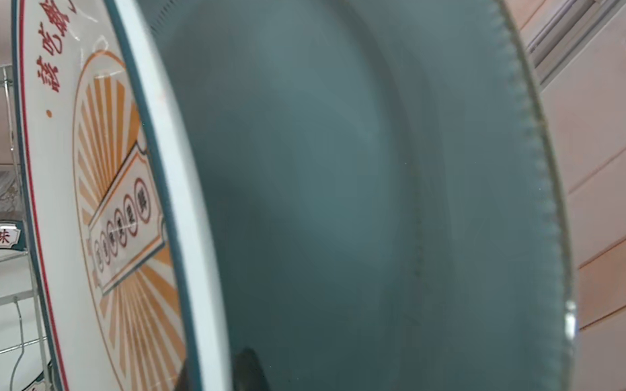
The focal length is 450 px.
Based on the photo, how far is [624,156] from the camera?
61.7cm

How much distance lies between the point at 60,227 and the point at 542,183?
0.20 m

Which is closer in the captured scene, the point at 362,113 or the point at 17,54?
the point at 362,113

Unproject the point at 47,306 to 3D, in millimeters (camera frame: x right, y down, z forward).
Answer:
(-131, 52, 211)

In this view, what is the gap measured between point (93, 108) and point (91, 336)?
92mm

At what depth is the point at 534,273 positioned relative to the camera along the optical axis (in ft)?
0.29

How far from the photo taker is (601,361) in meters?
0.67

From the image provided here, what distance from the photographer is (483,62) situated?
0.290ft

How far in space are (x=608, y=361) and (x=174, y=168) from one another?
714mm

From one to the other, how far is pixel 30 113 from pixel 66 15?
0.07 metres

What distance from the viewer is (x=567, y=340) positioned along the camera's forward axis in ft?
0.28

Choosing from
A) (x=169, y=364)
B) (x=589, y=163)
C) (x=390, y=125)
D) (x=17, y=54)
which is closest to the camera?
(x=390, y=125)

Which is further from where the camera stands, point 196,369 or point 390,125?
point 390,125

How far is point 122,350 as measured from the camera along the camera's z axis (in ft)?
0.55

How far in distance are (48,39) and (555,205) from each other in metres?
0.17

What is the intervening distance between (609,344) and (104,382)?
2.107ft

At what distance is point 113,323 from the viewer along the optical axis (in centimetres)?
17.3

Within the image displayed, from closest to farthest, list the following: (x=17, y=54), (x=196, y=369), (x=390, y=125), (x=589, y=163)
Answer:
(x=196, y=369) → (x=390, y=125) → (x=17, y=54) → (x=589, y=163)

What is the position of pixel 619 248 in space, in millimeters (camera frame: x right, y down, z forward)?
(348, 49, 635)

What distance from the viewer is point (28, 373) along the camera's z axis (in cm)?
41.9

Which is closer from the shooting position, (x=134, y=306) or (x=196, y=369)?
(x=196, y=369)

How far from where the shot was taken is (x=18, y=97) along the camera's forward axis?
0.624 ft

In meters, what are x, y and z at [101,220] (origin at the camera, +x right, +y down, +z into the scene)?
(-0.085, 0.010, 0.172)
